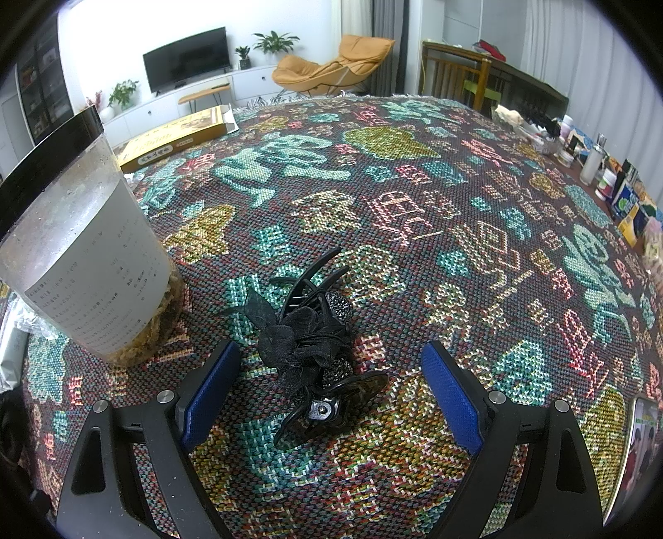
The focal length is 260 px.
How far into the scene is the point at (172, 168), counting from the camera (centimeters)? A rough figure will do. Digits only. 24
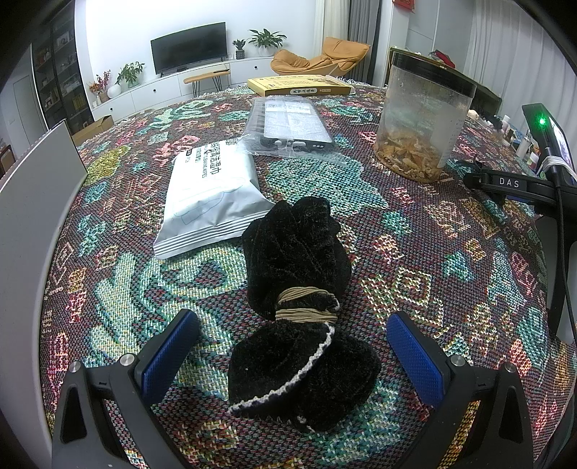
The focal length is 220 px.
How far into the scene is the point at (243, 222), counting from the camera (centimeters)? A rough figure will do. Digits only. 14
